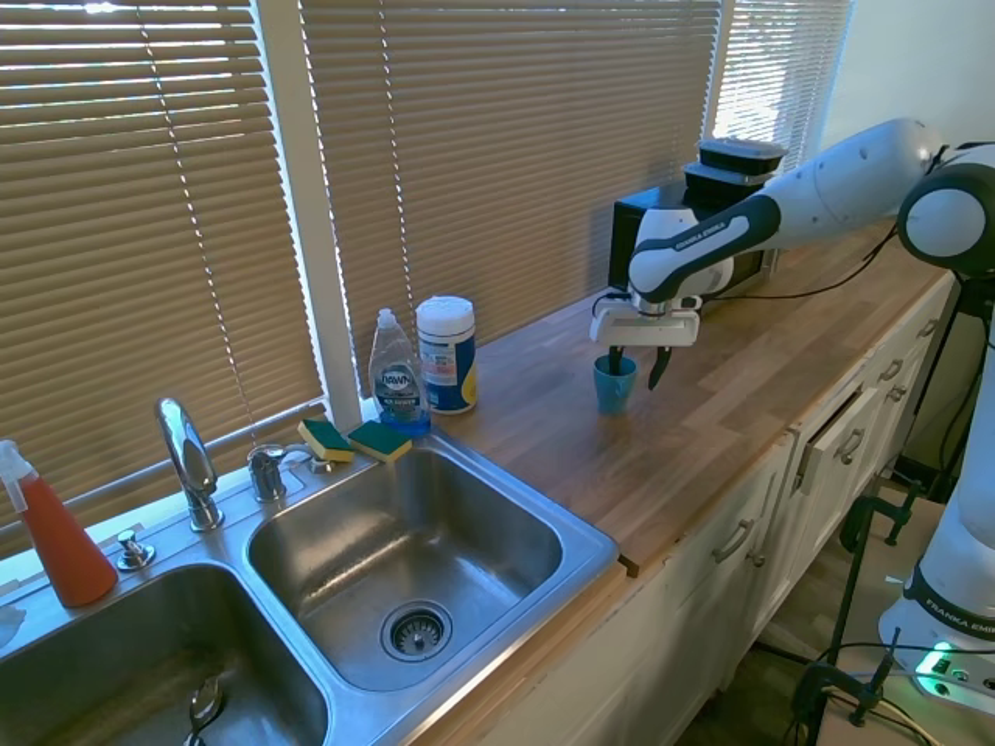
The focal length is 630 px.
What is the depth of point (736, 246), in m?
0.83
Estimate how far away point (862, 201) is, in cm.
73.4
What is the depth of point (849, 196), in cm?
73.8
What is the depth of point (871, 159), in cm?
70.9
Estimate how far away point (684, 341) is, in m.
1.15
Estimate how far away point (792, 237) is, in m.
0.81
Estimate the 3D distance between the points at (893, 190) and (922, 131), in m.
0.07
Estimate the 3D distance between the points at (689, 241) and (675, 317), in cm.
26.3
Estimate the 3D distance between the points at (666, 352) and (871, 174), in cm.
50.2
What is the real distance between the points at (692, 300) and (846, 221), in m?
0.35
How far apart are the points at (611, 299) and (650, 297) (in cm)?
15.6
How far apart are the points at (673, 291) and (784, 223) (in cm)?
18.9
